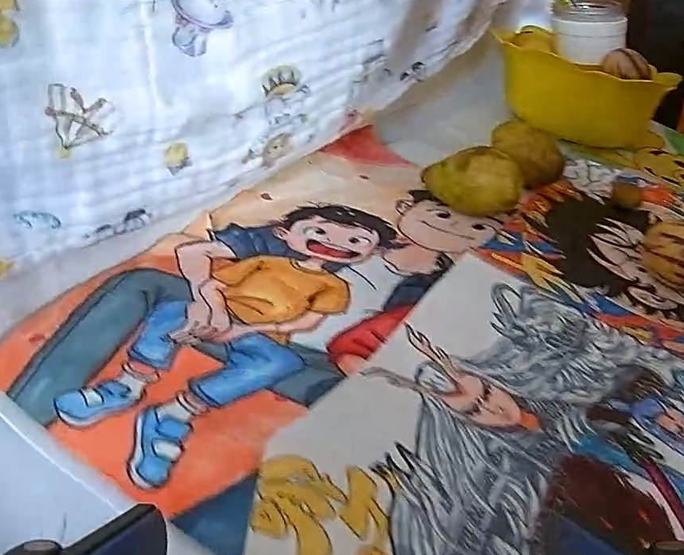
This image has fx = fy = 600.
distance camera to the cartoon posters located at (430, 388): 270 mm
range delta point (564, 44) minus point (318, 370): 285 mm
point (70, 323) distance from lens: 278 mm
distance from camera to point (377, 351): 290 mm
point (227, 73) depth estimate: 289 mm
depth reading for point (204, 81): 280 mm
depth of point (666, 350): 311 mm
